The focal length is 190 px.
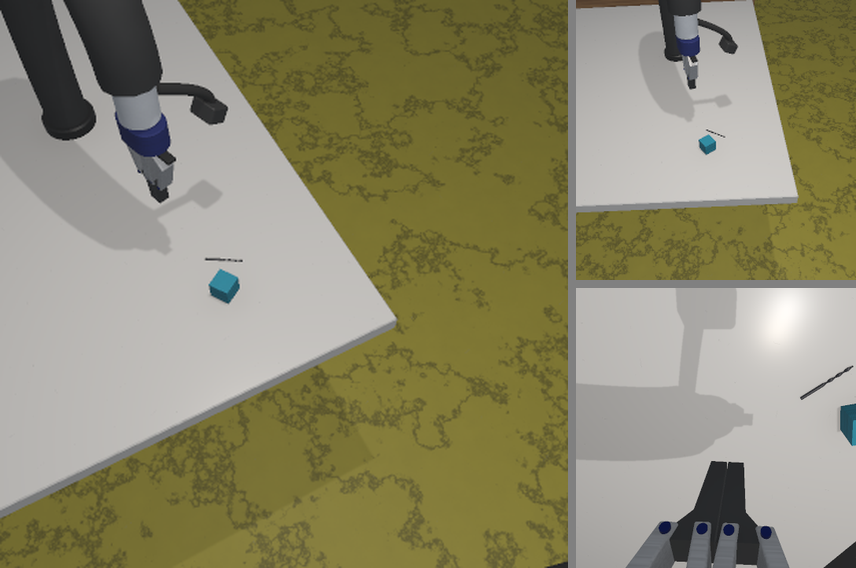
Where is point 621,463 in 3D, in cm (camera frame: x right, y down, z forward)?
(-12.3, 4.6, 29.0)

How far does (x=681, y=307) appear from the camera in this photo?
170mm

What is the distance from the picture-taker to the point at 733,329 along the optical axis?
0.558 ft

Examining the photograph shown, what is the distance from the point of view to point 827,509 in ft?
0.907

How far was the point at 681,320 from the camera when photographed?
0.576 feet

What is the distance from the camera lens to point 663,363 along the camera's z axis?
0.201 m

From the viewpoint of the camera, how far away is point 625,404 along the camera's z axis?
0.236 meters

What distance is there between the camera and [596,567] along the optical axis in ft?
1.561

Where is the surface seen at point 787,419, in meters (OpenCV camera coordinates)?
(0.082, -0.011, 0.208)

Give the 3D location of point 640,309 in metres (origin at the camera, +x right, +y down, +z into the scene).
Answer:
(-0.064, -0.106, 0.178)

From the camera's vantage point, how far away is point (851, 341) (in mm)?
154

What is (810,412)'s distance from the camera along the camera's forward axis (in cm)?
19.9
